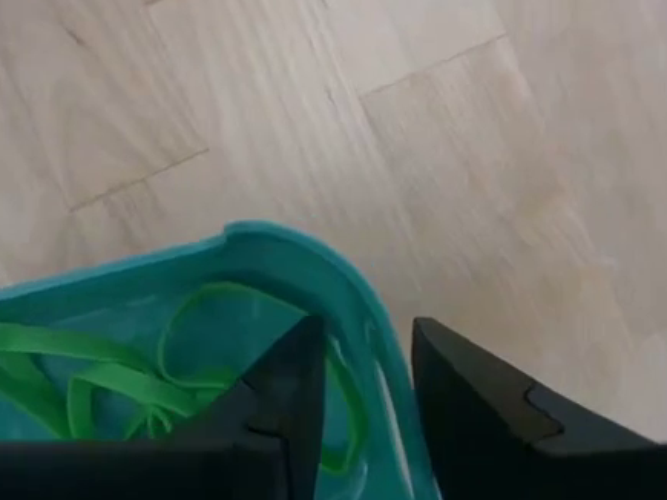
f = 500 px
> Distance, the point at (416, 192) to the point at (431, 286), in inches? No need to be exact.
1 in.
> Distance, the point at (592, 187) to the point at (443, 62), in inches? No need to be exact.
2 in.
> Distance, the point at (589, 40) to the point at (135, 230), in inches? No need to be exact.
6 in.
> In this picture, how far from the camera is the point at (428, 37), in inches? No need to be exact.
6 in.
